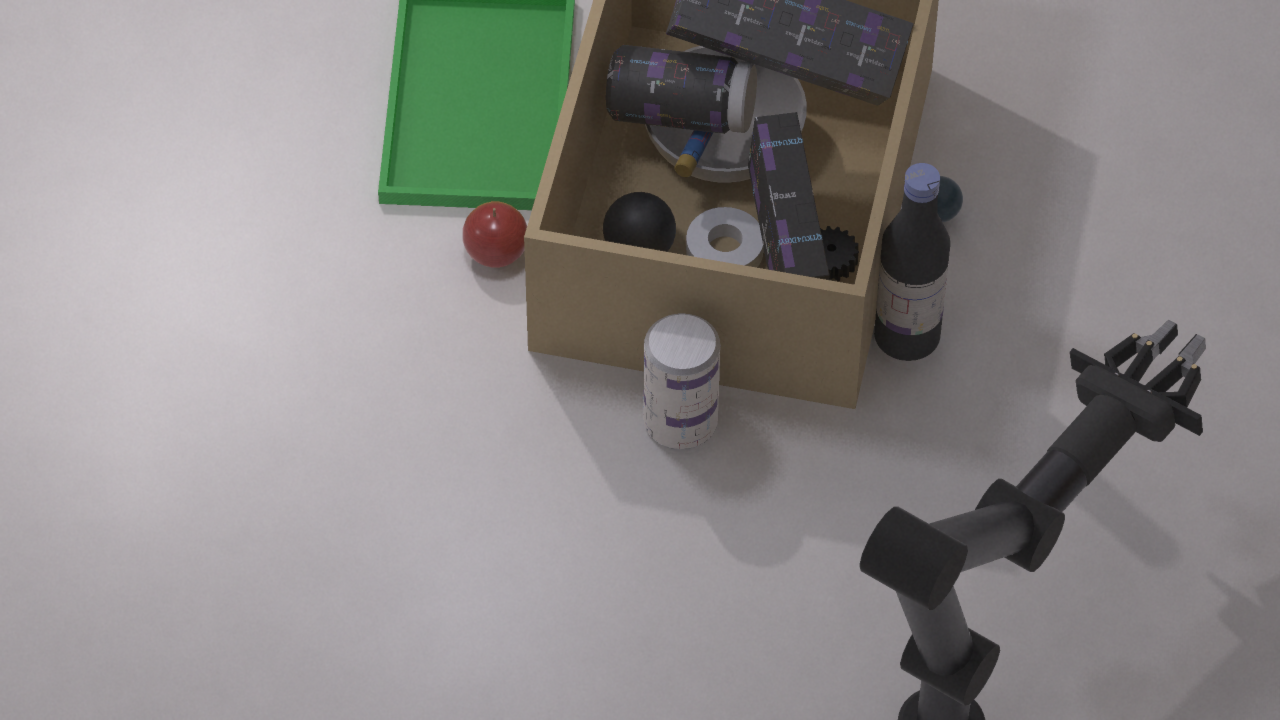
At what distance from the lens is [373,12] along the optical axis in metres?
3.896

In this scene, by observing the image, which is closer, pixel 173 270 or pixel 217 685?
pixel 217 685

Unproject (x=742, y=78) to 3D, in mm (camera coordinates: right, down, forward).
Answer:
(93, -255, 3681)

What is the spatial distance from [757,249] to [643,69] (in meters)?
0.194

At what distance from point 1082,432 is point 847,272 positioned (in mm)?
371

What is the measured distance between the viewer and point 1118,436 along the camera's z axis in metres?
3.422

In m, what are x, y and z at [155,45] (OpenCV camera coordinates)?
(-0.461, -0.299, 3.871)

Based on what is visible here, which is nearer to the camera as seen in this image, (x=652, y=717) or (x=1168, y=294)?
(x=652, y=717)

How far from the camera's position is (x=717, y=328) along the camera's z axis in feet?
11.732

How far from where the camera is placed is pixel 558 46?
12.691 ft

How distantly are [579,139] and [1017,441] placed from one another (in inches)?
18.87

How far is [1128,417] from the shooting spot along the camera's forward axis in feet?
11.243

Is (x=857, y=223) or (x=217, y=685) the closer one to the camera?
(x=217, y=685)

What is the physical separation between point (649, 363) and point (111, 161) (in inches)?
23.57

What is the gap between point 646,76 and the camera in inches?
145.29

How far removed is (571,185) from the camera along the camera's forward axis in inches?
144.80

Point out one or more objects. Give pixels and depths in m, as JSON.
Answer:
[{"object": "jar", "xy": [681, 89], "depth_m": 3.684}, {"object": "ball", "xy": [640, 222], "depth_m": 3.669}]

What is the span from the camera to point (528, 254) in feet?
11.638
